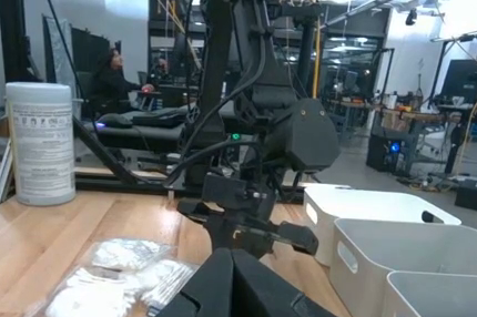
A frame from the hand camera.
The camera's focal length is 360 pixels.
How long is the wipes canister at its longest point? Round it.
0.21 m or so.
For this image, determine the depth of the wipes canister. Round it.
Looks like 0.61 m.
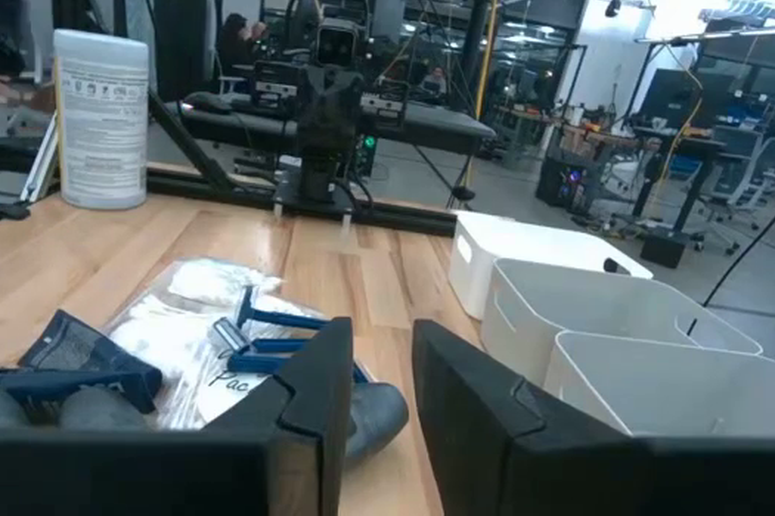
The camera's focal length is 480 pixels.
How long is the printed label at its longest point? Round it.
0.16 m or so.
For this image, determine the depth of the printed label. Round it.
Looks like 0.56 m.
